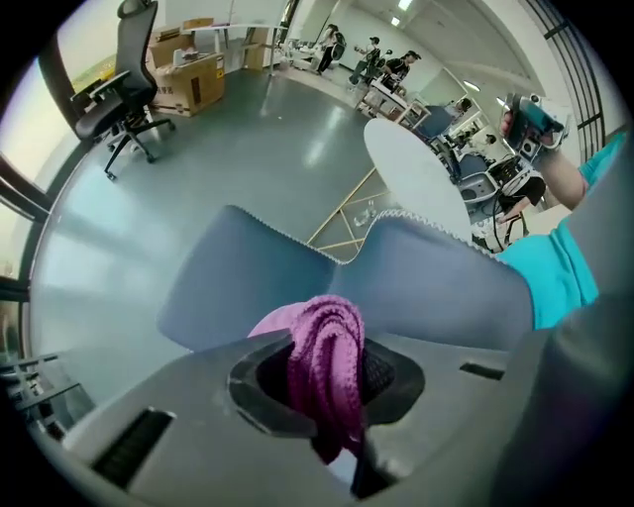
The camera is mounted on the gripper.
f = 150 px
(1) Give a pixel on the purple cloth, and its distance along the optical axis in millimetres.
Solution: [327, 347], 80 mm
